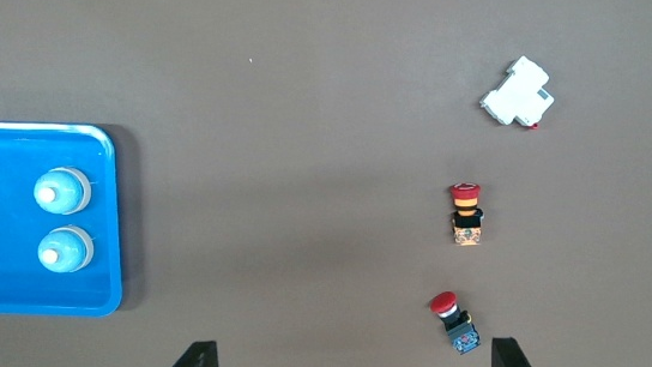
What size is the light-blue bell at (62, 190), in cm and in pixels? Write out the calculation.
Real span ≈ 6.1 cm
Edge pixels: (62, 168), (62, 214)
Span in the image = 214 - 168 = 46 px
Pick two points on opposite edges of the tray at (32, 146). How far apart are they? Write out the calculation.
Real span ≈ 26.3 cm
Edge pixels: (61, 124), (61, 314)
Span in the image = 314 - 124 = 190 px
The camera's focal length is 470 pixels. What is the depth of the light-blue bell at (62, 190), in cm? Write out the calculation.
Depth = focal length · real span / span in the image = 470 · 6.1 / 46 = 62.3 cm
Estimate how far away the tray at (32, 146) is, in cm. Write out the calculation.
Depth = focal length · real span / span in the image = 470 · 26.3 / 190 = 65.1 cm
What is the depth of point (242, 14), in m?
0.601
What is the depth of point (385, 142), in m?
0.616
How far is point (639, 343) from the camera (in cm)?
63.9
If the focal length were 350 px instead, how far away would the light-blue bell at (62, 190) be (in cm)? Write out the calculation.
Depth = focal length · real span / span in the image = 350 · 6.1 / 46 = 46.4 cm
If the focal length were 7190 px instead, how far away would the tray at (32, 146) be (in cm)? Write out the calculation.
Depth = focal length · real span / span in the image = 7190 · 26.3 / 190 = 995.2 cm
